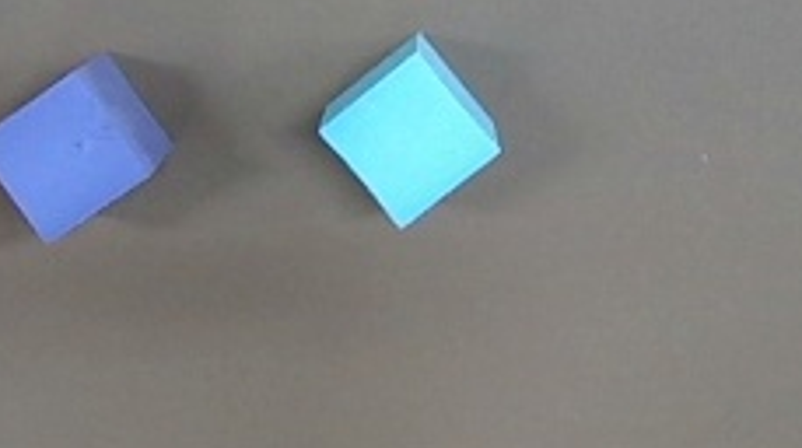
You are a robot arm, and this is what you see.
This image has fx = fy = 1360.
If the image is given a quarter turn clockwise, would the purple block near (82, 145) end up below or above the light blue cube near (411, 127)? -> above
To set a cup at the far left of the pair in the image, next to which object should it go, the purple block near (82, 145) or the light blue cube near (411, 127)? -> the purple block
